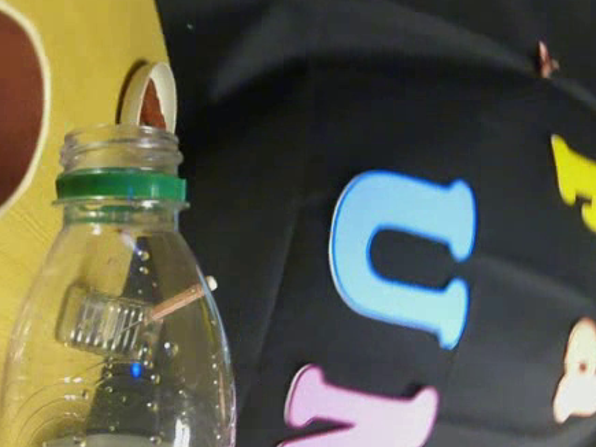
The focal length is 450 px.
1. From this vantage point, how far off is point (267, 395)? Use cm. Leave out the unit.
67.8
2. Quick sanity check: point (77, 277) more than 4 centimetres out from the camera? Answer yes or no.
yes
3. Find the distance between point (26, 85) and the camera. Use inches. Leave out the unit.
6.2
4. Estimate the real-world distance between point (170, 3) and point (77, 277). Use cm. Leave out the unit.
109.3
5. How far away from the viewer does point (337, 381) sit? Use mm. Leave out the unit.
709
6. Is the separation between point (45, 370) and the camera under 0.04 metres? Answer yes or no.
no
